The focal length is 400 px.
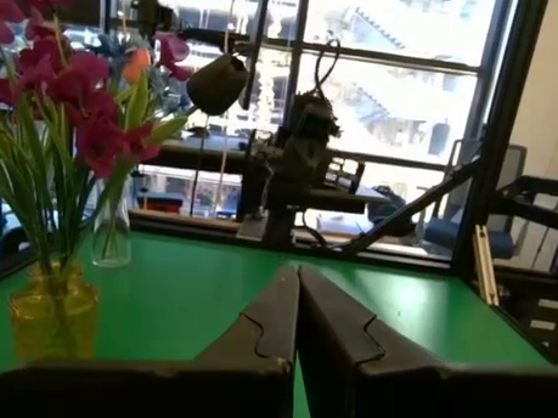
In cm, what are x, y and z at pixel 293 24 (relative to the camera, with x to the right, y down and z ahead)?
(11.9, -156.4, 335.9)

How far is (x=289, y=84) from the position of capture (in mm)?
3433

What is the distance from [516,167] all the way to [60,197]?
287.0cm

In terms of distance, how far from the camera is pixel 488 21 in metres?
3.320

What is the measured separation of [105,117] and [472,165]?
676 mm

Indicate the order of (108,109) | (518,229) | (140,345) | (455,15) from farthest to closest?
(455,15), (518,229), (140,345), (108,109)

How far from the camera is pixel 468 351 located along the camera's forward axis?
0.509 meters

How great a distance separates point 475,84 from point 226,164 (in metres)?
3.102

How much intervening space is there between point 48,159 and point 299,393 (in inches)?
11.97

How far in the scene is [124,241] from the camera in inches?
24.16

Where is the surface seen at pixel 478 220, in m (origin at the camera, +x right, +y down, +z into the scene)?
(0.372, 0.022, 0.751)

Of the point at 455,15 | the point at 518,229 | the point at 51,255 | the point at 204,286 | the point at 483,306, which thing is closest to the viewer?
the point at 51,255

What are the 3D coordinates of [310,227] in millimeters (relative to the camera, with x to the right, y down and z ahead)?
(62, 38, 793)

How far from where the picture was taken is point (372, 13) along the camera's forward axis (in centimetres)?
333.0

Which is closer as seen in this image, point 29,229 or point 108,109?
point 108,109

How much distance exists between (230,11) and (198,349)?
335.4 cm

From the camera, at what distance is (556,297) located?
778 millimetres

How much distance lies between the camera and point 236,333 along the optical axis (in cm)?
6.6

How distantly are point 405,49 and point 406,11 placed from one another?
29.7 cm

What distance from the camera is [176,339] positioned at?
17.11 inches

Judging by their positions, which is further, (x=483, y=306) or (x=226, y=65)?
(x=483, y=306)

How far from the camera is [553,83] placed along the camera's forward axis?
10.376 ft

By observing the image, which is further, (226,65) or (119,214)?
(119,214)
